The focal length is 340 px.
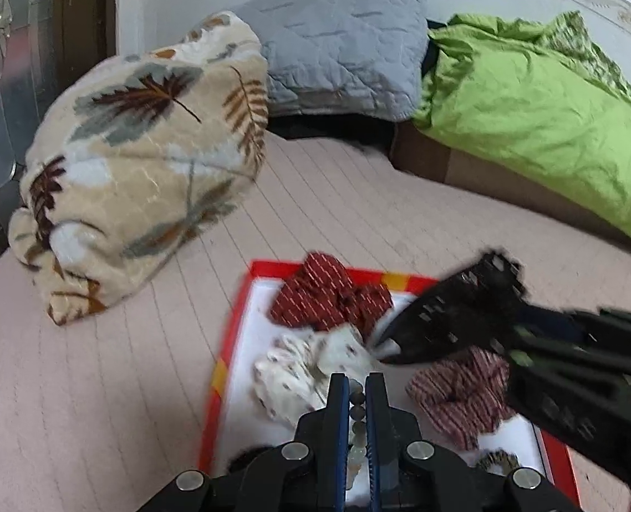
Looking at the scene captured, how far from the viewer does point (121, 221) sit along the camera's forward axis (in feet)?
0.920

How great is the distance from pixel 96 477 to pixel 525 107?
0.685 meters

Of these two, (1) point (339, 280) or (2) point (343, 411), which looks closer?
(2) point (343, 411)

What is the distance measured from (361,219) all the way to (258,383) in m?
0.280

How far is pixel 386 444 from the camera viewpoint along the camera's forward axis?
0.074m

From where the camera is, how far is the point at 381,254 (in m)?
0.394

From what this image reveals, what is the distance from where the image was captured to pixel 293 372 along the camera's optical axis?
0.220m

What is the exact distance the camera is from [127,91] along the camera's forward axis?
310 millimetres

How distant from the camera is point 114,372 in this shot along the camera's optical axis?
24.2 centimetres

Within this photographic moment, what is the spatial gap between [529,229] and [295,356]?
46.6 centimetres

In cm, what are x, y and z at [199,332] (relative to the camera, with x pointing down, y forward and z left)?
(6.5, 28.5, 10.4)

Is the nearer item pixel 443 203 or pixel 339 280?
pixel 339 280

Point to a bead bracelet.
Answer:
(358,426)

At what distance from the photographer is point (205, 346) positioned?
0.274 m

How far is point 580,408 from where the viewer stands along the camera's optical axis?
6.5 cm

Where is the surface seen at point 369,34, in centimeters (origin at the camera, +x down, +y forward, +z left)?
(-37.7, 48.1, -7.6)

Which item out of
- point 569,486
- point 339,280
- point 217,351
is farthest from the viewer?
point 339,280

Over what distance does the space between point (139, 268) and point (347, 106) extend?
0.407 meters
